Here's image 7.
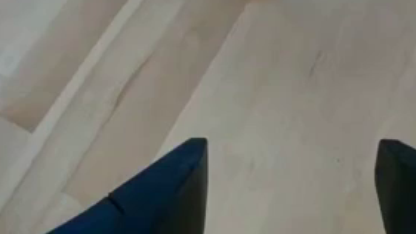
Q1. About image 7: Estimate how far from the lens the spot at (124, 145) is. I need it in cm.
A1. 37.4

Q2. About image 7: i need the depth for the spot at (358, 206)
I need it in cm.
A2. 33.8

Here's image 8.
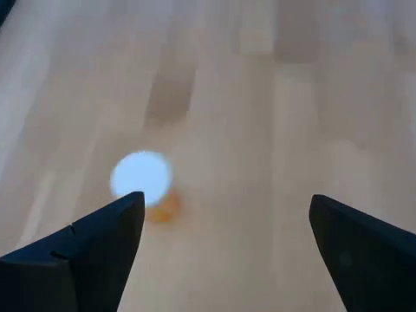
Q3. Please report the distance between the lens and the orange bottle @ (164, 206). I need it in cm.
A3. 23.3

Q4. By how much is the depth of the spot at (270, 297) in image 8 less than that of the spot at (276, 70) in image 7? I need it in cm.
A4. 15.1

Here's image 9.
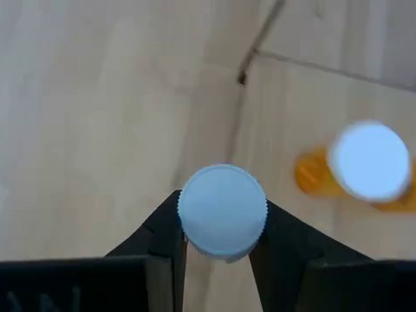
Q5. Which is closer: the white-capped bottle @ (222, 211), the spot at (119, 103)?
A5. white-capped bottle @ (222, 211)

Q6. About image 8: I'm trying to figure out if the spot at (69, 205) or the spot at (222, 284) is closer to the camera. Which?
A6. spot at (222, 284)

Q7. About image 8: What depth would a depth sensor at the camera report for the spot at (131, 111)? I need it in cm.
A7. 32.1

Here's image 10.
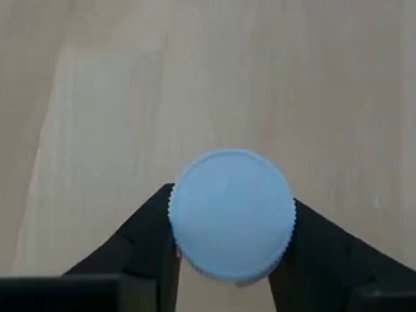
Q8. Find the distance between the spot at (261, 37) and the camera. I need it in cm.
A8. 16.4

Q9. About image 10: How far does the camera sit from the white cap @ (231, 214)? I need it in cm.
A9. 8.4

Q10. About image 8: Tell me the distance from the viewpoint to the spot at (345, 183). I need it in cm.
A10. 27.1

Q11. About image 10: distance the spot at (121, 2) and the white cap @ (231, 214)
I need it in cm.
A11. 12.8

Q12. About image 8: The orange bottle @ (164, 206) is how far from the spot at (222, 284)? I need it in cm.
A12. 8.3

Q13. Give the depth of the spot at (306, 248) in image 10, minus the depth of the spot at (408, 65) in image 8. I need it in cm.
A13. -25.5

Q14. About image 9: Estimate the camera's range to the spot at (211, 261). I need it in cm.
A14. 25.2

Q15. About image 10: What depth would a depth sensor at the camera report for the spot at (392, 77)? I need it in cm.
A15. 15.6

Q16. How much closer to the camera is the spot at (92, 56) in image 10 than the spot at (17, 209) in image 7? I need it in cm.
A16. 19.8

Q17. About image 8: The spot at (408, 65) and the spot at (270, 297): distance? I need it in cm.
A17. 30.6

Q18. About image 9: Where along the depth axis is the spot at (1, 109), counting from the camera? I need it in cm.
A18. 25.1

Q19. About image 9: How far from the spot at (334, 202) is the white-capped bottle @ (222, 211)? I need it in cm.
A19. 17.8

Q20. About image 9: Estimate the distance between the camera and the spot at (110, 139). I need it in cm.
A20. 26.0

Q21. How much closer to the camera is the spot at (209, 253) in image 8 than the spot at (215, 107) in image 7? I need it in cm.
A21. 12.8

